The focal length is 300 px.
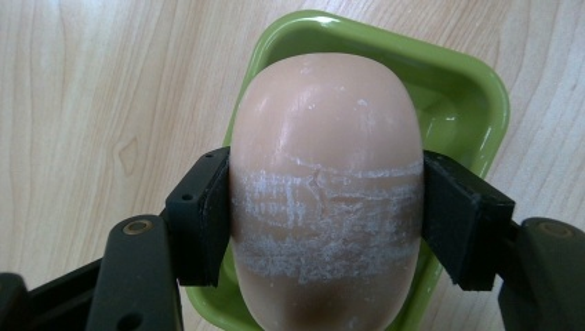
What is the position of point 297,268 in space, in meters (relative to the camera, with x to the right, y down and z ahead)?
(0.001, 0.025, 0.072)

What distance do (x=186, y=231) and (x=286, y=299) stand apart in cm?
3.0

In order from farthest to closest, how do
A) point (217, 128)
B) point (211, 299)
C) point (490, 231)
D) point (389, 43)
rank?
point (217, 128) → point (211, 299) → point (389, 43) → point (490, 231)

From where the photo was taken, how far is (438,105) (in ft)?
0.394

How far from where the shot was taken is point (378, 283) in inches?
2.95

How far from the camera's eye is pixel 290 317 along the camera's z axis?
7.7 cm

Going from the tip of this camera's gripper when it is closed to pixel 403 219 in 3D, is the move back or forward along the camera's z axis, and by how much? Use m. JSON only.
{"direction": "back", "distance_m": 0.039}

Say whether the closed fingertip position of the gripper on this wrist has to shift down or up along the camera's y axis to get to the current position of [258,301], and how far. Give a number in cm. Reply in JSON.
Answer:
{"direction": "down", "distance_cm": 2.9}

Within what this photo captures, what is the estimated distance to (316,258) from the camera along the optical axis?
0.234 ft

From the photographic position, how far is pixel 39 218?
17.4 centimetres

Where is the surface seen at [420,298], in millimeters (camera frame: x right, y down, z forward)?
(47, 49, 109)

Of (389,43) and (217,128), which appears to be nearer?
(389,43)

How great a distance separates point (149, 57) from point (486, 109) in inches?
6.06

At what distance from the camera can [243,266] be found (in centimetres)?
8.0

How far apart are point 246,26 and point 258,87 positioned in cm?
8.3

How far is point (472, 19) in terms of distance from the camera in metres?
0.128

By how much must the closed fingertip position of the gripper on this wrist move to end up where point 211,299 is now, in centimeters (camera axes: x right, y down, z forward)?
(-4.3, 4.8, 0.9)

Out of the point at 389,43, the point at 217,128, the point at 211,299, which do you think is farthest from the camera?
the point at 217,128

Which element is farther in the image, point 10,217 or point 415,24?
point 10,217

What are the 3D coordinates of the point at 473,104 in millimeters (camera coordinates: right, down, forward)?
(64, -22, 104)

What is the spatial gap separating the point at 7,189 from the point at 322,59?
207 mm

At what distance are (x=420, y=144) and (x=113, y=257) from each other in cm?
7.6

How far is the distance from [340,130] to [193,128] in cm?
10.6

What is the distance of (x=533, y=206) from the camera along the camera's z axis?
130 millimetres

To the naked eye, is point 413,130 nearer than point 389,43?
Yes

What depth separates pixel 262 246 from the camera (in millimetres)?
74

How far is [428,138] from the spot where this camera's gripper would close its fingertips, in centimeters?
5.3
